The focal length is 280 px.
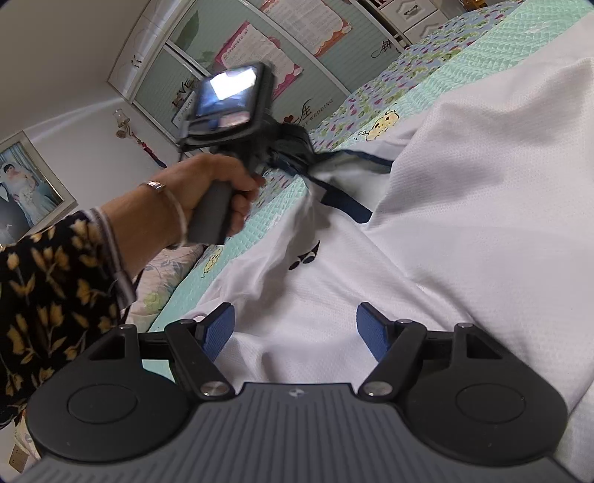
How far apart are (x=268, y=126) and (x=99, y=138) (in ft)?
7.988

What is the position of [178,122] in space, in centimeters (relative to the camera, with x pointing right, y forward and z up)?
(-112.3, 226.0, 114.5)

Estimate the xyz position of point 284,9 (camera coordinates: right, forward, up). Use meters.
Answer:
(-0.099, 1.499, 1.733)

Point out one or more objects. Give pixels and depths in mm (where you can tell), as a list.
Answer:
- navy-edged hem (334, 193)
- mint-green quilted bed (494, 48): 241 mm
- white shirt (464, 208)

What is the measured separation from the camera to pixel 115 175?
1.806 metres

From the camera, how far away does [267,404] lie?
52 millimetres

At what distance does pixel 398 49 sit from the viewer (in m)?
1.538

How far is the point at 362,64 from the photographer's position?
5.483ft

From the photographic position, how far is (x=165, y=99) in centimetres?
212.6

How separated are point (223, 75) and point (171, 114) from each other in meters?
2.505

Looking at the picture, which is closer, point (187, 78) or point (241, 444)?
point (241, 444)

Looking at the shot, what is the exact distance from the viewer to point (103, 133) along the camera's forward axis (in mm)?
1854

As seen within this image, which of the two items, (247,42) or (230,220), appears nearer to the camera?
(230,220)

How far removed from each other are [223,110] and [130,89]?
111.81 inches

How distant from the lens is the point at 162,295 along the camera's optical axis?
938 mm

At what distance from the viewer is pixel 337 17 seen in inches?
58.40

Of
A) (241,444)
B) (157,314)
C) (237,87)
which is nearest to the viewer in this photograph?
(241,444)

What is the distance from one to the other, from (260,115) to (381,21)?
2.002 m
